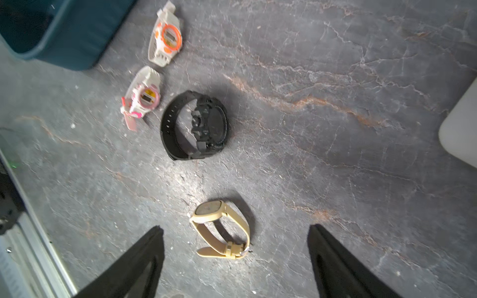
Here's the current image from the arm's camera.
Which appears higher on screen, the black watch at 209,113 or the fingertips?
the black watch at 209,113
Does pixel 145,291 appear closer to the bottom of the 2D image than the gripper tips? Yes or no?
yes
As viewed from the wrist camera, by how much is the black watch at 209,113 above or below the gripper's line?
4.1 cm up
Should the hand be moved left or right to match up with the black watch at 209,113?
left
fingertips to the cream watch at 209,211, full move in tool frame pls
2.8 cm left, 4.9 cm down, 6.4 cm forward
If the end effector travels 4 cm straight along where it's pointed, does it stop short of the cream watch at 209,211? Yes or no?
yes
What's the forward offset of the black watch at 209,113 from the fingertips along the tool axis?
9.5 cm
